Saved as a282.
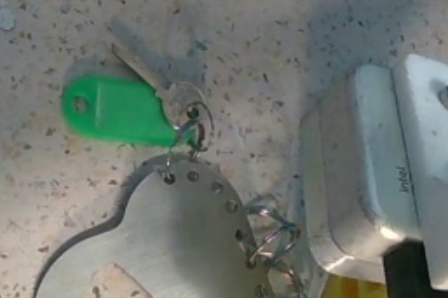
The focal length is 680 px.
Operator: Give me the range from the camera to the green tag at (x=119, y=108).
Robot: 23.6 cm
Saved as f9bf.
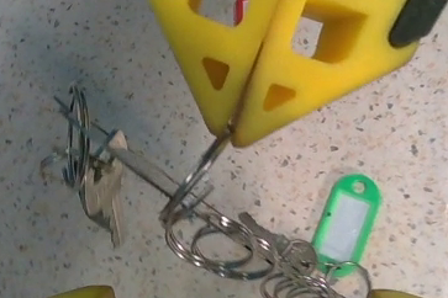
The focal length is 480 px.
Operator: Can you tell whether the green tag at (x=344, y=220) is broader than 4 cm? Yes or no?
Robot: no
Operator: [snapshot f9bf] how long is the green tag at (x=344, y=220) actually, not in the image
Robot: 4.6 cm
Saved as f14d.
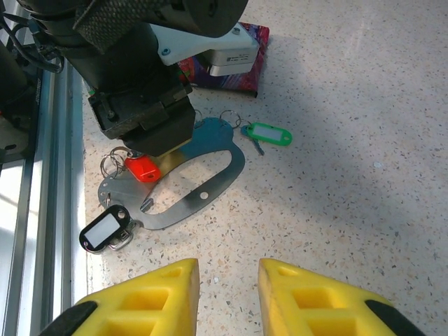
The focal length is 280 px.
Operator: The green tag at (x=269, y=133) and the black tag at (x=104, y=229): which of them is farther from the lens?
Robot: the green tag
